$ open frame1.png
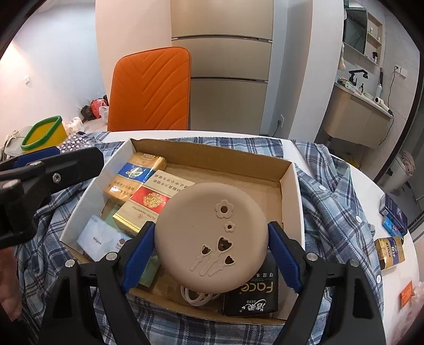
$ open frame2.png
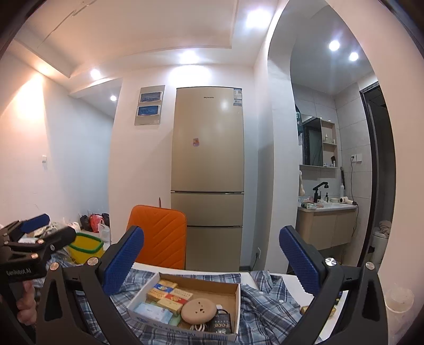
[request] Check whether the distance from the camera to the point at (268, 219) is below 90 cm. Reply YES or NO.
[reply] NO.
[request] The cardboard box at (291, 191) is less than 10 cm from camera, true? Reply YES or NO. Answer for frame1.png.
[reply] NO.
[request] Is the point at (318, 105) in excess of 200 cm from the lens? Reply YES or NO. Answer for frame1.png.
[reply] NO.
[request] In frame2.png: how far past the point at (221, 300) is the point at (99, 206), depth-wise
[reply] Approximately 247.9 cm.
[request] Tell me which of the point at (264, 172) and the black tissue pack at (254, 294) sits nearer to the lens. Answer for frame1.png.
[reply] the black tissue pack at (254, 294)
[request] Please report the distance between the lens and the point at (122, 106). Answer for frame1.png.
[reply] Roughly 49.6 cm from the viewpoint.
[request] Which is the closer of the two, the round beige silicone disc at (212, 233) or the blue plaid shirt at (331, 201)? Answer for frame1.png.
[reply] The round beige silicone disc is in front.
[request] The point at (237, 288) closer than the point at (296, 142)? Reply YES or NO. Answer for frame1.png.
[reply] YES.
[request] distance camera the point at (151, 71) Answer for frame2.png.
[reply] Its depth is about 162.3 cm.
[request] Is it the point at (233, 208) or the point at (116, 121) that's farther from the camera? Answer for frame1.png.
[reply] Farther: the point at (116, 121)
